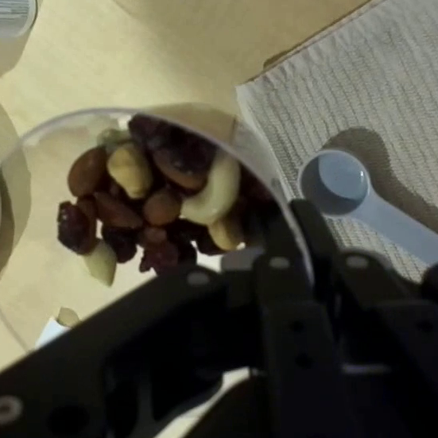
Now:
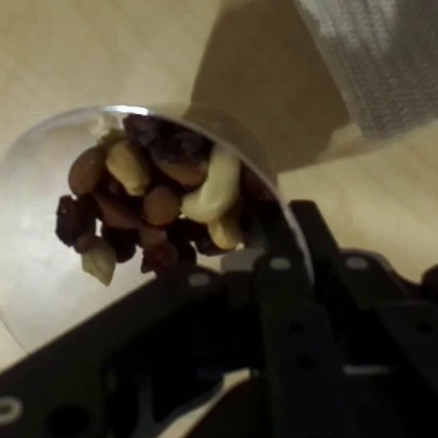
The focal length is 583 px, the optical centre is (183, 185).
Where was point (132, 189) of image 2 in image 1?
moved
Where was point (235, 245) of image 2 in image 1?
moved
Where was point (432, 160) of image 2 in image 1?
hidden
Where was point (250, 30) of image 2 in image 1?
hidden
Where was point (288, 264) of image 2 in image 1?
on the gripper
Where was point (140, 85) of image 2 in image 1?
hidden
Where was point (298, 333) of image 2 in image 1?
on the gripper
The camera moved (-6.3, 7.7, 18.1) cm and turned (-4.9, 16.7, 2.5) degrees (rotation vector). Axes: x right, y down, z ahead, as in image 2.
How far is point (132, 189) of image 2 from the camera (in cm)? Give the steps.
Match in image 1: it moved, so can't triangulate
Estimated depth: about 17.3 cm
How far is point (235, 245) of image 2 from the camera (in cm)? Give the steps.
Match in image 1: it moved, so can't triangulate
Estimated depth: about 16.8 cm
